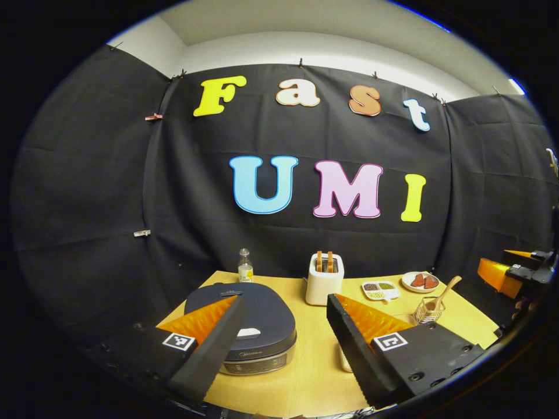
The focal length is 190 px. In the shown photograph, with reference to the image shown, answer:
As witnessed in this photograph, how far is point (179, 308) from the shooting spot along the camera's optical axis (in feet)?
1.745

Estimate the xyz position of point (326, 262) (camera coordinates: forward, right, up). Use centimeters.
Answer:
(65.0, 17.5, -22.5)

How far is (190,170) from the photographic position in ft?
2.830

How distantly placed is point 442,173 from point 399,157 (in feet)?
1.092

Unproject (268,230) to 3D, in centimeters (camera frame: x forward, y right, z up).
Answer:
(88.0, -5.2, -11.2)

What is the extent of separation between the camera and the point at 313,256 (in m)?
0.719

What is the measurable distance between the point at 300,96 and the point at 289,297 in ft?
3.548

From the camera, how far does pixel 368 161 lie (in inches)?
32.03

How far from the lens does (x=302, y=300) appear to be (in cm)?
63.0

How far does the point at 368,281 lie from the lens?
712 mm

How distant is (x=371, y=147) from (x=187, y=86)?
46.88 inches

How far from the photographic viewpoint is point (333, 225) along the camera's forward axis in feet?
2.819

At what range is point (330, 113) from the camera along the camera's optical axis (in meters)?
0.807

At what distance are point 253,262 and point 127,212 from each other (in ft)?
2.363

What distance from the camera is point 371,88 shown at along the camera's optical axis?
74.8 centimetres

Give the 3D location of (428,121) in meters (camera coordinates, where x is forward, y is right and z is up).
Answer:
(0.680, 0.834, 0.582)

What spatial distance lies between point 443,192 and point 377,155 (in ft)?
1.624

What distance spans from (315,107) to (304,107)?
60 millimetres
